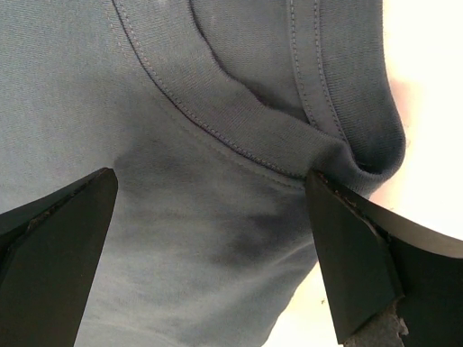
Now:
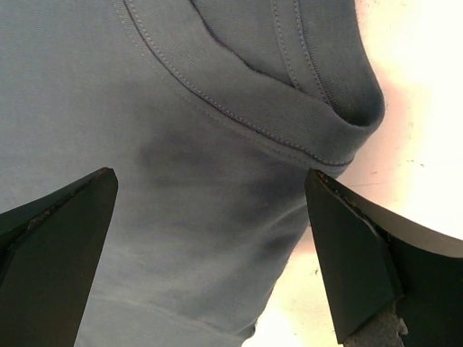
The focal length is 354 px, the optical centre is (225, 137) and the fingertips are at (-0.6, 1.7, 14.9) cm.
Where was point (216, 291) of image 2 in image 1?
[218, 322]
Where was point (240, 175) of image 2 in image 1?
[246, 209]
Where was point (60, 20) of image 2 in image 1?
[52, 45]
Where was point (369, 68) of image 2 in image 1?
[394, 109]
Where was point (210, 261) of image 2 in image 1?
[213, 293]
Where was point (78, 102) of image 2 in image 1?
[74, 132]
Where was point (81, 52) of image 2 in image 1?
[75, 80]
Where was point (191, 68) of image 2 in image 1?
[197, 100]
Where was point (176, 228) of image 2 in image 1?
[177, 259]
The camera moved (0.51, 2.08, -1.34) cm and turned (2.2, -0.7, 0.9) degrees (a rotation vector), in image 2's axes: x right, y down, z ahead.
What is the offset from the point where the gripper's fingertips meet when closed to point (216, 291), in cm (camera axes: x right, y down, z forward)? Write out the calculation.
In image 1: (218, 322)
Lens distortion: small
With the camera's turn undone = (218, 322) rotated by (-2.2, 0.7, -0.9) degrees = (225, 340)
Shift in y = 340 - 291 = 49 px
Pixels from centre = 340 - 137 = 203 px
Depth = (focal length · move down - pixels from centre · move ahead) / shift = (354 · 2.08 - 203 · (-1.34)) / 49 = (736.32 - (-272.02)) / 49 = 1008.34 / 49 = 20.6 cm
Right of the camera = (x - centre x) · depth / focal length = (216 - 225) · 20.6 / 354 = -0.5 cm
Down from the camera = (y - centre y) · depth / focal length = (291 - 137) · 20.6 / 354 = 9.0 cm
Offset = (right, down, depth) - fingertips = (-0.5, 9.0, 20.6) - (-0.6, 1.7, 14.9) = (0.1, 7.3, 5.7) cm
Is that point where the fingertips would close? no
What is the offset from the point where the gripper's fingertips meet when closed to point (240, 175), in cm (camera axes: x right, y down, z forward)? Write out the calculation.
In image 1: (246, 209)
Lens distortion: small
With the camera's turn undone = (246, 209) rotated by (-2.2, 0.7, -0.9) degrees = (252, 223)
Shift in y = 223 - 175 = 48 px
Pixels from centre = 223 - 137 = 86 px
Depth = (focal length · move down - pixels from centre · move ahead) / shift = (354 · 2.08 - 86 · (-1.34)) / 48 = (736.32 - (-115.24)) / 48 = 851.56 / 48 = 17.7 cm
Right of the camera = (x - centre x) · depth / focal length = (240 - 225) · 17.7 / 354 = 0.8 cm
Down from the camera = (y - centre y) · depth / focal length = (175 - 137) · 17.7 / 354 = 1.9 cm
Offset = (right, down, depth) - fingertips = (0.8, 1.9, 17.7) - (-0.6, 1.7, 14.9) = (1.4, 0.2, 2.8) cm
Is that point where the fingertips would close? no
